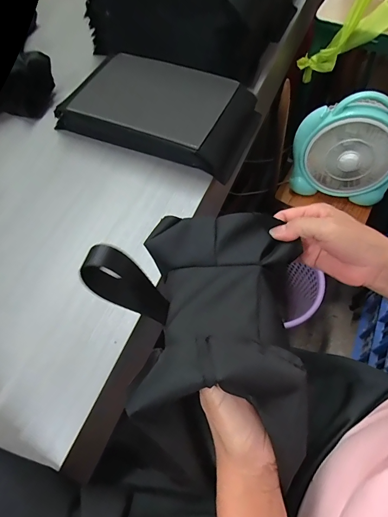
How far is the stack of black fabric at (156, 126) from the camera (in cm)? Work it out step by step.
Endpoints: (80, 84), (251, 139)
Real span ≈ 28.4 cm
Span in pixels = √((251 − 80)² + (139 − 84)²) = 180 px
Focal length ≈ 340 px
Distance from the camera = focal length × real span / span in pixels = 340 × 28.4 / 180 = 53.6 cm
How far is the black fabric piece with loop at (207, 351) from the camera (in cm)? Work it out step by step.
Endpoints: (193, 216), (193, 490)
Real span ≈ 23.4 cm
Span in pixels = 490 − 216 = 274 px
Distance from the camera = focal length × real span / span in pixels = 340 × 23.4 / 274 = 29.0 cm
